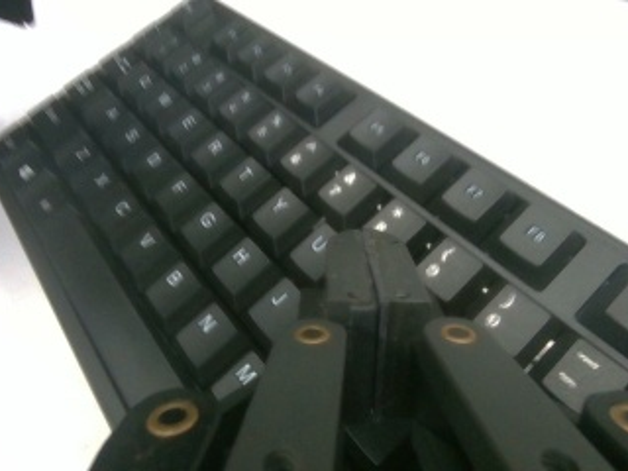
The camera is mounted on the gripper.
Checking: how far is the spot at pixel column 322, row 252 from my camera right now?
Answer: 4.7 inches or so.
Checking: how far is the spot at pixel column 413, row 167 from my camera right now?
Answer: 4.9 inches or so.
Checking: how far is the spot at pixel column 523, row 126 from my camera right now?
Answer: 6.0 inches or so.
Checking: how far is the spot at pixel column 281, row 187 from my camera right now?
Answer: 5.4 inches or so.
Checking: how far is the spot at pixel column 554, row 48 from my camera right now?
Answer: 6.6 inches or so.
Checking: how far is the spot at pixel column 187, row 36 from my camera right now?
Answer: 7.6 inches or so.
